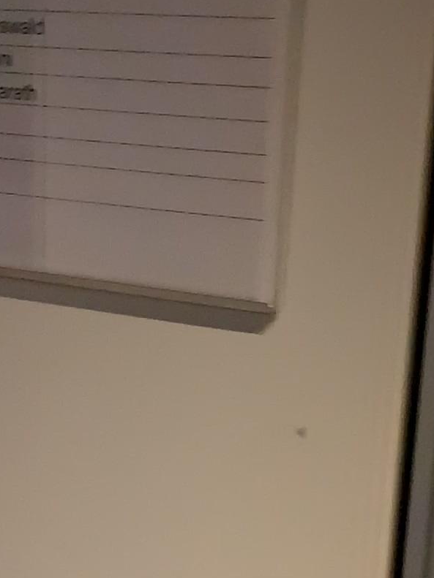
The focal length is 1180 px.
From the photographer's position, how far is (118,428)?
491mm

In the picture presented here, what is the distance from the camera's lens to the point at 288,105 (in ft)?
1.45

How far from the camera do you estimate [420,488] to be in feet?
1.44

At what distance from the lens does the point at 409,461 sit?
441mm

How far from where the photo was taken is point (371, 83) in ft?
1.42

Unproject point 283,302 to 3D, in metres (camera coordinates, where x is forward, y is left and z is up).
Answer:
(0.45, -0.03, -0.01)

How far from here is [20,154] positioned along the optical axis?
51cm

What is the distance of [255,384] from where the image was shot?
0.46 metres

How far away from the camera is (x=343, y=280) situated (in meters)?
0.44

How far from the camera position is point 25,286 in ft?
1.68
